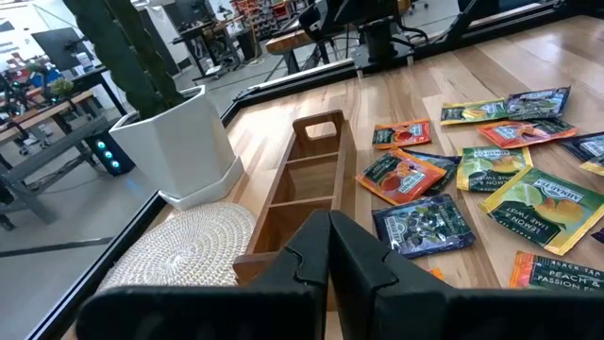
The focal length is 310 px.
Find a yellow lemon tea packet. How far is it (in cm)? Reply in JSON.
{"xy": [489, 164], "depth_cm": 30.8}
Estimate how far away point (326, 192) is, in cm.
34.2
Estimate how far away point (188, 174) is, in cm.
41.0
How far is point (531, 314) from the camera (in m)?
0.035
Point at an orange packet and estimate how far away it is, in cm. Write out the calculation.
Pixel: (403, 133)
Endpoints: (373, 137), (429, 130)
Apparent span = √((429 - 373)² + (137 - 130)²) = 56 px
Actual span ≈ 7.4 cm
Depth = focal length · actual span / apparent span = 310 · 7.4 / 56 = 41.0 cm
